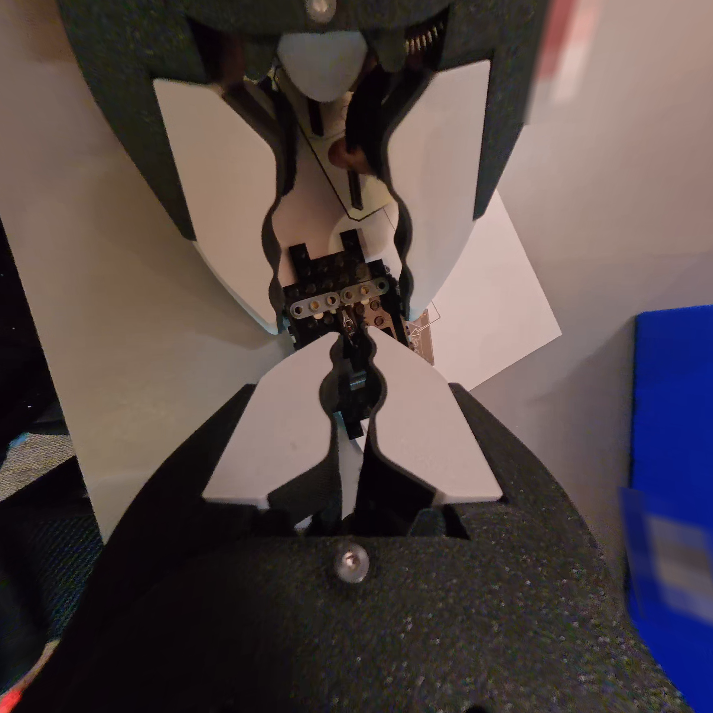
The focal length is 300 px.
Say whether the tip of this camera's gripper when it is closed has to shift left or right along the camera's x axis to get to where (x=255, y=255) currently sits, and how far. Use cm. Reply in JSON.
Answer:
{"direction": "left", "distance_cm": 3.3}

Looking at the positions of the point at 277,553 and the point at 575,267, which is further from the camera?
the point at 575,267

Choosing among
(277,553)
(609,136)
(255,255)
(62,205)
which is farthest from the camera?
(609,136)

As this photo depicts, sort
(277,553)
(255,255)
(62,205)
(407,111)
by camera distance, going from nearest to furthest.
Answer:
(277,553) < (407,111) < (255,255) < (62,205)

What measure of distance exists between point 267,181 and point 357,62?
0.043m

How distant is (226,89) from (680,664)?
0.325m

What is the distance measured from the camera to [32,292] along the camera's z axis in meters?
0.133

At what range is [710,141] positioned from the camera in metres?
0.166

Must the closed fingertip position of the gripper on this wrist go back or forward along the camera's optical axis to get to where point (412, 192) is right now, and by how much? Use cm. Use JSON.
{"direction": "back", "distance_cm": 5.3}

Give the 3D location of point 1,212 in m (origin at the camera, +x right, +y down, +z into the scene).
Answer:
(-0.152, -0.061, 0.128)

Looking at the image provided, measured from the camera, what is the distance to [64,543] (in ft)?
0.598

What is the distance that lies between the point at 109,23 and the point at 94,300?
0.369ft

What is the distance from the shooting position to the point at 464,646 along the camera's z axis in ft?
0.135

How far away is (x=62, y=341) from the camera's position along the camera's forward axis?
0.137 meters

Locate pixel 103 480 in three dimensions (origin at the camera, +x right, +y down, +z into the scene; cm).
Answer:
(-12.5, 6.1, 14.7)

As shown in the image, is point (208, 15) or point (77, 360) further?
point (77, 360)

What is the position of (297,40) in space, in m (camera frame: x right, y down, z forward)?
(-0.015, -0.082, 0.078)

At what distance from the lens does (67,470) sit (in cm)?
29.8

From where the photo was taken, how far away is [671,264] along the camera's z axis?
0.173 meters

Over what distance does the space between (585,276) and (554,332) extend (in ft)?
0.114

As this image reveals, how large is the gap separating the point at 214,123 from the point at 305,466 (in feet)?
0.281

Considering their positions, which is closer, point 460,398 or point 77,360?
point 460,398

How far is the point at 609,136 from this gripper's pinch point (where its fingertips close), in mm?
173

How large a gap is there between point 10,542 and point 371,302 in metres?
0.252

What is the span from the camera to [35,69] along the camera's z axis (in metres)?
0.123

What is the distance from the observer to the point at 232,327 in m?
0.147

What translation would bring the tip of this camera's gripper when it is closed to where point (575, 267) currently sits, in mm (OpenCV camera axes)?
(123, -40, 22)
